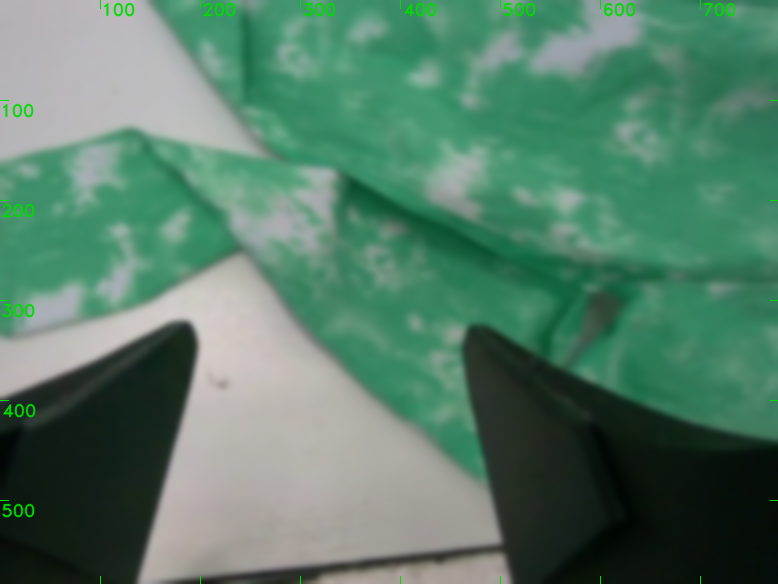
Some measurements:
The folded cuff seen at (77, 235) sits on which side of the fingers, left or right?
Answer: left
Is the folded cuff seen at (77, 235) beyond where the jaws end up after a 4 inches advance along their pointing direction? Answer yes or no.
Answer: yes
